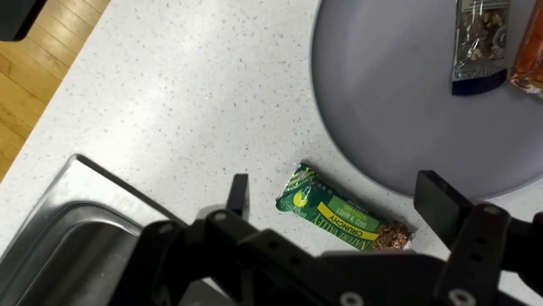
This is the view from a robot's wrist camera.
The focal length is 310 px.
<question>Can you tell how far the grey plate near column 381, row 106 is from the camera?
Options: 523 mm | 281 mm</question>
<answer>281 mm</answer>
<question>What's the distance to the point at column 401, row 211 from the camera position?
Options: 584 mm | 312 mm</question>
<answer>312 mm</answer>
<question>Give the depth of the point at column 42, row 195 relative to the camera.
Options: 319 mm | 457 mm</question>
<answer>319 mm</answer>
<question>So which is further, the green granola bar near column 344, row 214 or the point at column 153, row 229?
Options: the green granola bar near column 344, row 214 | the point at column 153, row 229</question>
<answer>the green granola bar near column 344, row 214</answer>
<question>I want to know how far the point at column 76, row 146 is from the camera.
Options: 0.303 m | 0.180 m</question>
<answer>0.303 m</answer>
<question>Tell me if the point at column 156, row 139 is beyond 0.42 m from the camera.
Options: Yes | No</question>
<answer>No</answer>
